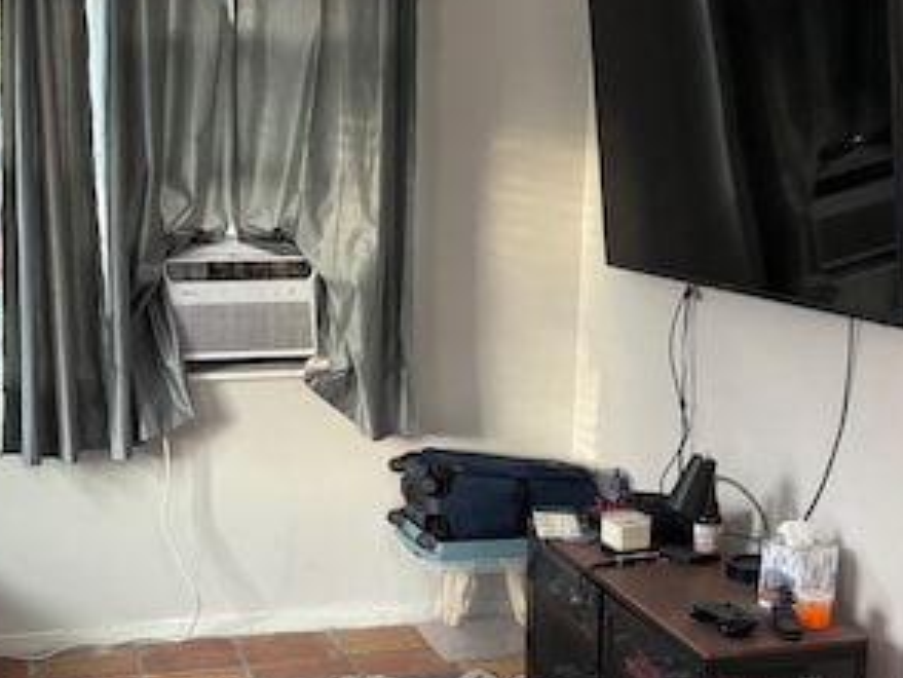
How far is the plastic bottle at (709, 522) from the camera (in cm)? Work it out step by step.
Opposite edges: (708, 495), (708, 557)
True span ≈ 14.5 cm
Span in pixels = 557 − 495 = 62 px
Focal length ≈ 1420 px
Distance from the camera = focal length × true span / span in pixels = 1420 × 14.5 / 62 = 332.1 cm
